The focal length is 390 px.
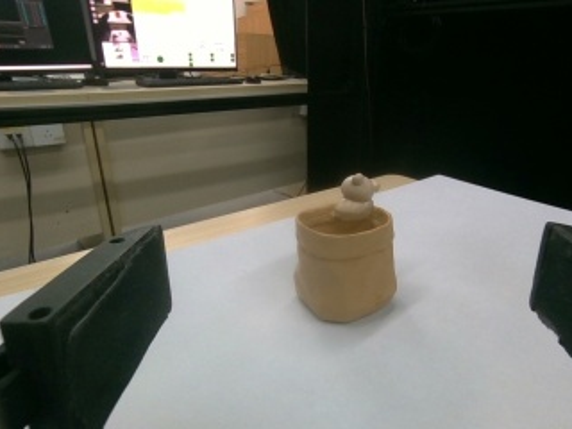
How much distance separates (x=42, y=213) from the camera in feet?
4.203

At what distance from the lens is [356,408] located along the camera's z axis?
0.744 ft

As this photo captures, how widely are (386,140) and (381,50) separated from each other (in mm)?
337

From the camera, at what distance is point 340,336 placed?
0.285m

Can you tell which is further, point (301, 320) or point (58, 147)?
point (58, 147)

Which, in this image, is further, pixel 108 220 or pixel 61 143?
pixel 108 220

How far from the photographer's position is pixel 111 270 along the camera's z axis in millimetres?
73

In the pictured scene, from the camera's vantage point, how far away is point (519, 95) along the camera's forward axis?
1.018m

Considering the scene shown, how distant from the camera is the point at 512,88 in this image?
1.035 meters

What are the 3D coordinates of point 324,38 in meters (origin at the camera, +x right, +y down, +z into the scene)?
(0.131, -0.594, 1.294)

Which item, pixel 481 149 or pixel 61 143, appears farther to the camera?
pixel 61 143

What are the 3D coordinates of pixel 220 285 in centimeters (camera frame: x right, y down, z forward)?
(-5.8, 6.3, 35.1)

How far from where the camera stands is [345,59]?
135.2 centimetres

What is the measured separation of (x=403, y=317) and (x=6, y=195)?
1.299 m

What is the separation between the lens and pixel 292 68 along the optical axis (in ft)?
6.480

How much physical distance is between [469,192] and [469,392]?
412 mm

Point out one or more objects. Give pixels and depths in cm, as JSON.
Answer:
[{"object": "pot", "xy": [345, 263], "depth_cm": 27.5}]

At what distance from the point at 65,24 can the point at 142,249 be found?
5.558ft
